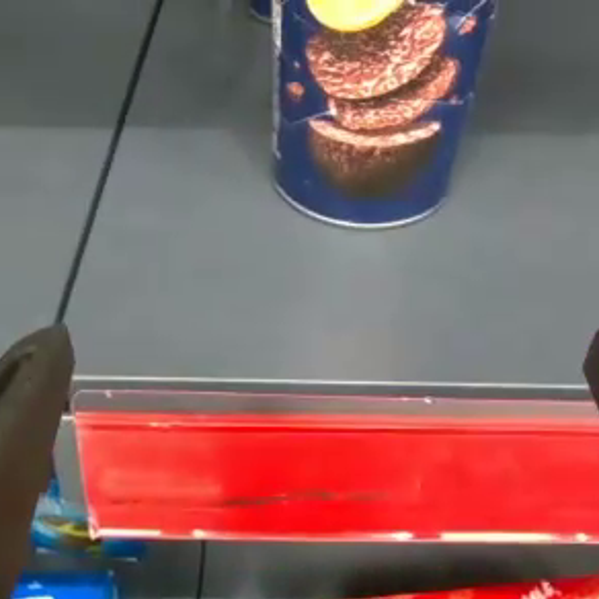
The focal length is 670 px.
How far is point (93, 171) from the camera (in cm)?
25.4
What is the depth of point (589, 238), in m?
0.23
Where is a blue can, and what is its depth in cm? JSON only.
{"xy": [378, 60], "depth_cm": 19.0}
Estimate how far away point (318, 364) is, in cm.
19.4
